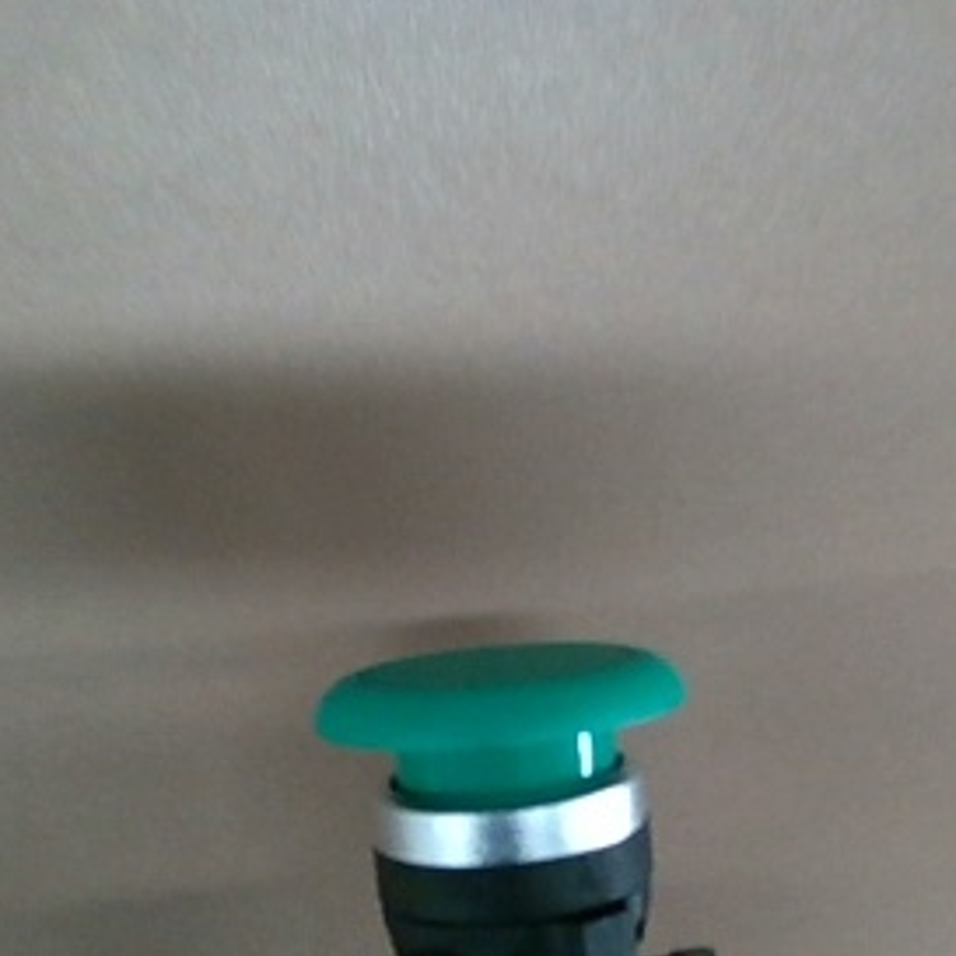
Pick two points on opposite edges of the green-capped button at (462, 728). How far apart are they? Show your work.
Actual size ~ 3.5 cm
Edge pixels: (324, 737), (660, 717)
Size in the image = sqrt((660 - 324)**2 + (737 - 717)**2) = 337 px
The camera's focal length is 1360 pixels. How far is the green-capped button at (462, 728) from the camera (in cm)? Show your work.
Distance = focal length * actual size / size in the image = 1360 * 3.5 / 337 = 14.1 cm
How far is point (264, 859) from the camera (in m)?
0.20
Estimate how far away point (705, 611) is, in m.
0.20
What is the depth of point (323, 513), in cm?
19.1
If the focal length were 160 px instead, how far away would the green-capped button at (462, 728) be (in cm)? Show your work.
Distance = focal length * actual size / size in the image = 160 * 3.5 / 337 = 1.7 cm
